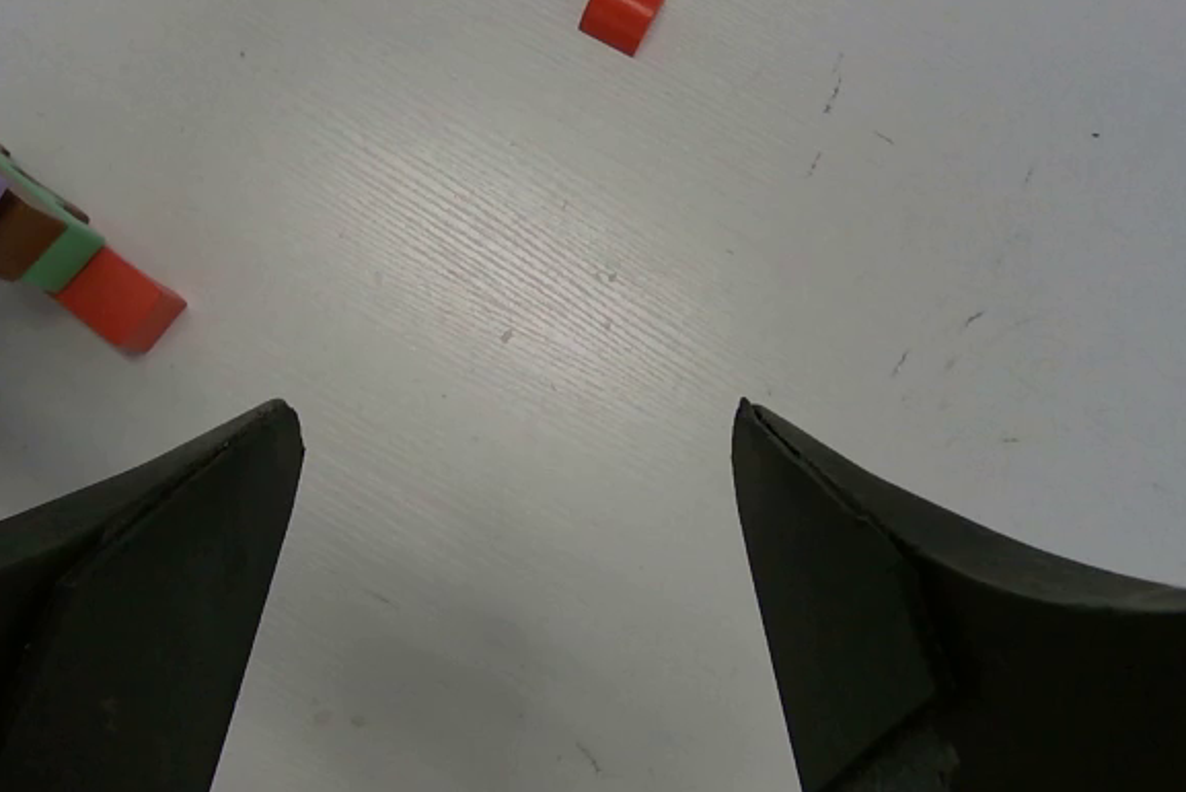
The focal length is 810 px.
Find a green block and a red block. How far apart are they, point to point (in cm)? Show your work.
Green block: at (81, 241), depth ~ 32.4 cm
Red block: at (112, 297), depth ~ 33.7 cm
Gap across the image ~ 2.3 cm
Depth gap = 33.7 - 32.4 = 1.3 cm
Straight-line distance = sqrt(gap across the image**2 + depth gap**2) = sqrt(2.3**2 + 1.3**2) = 2.6 cm
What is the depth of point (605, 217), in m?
0.383
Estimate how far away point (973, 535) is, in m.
0.087
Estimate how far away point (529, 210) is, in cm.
38.1
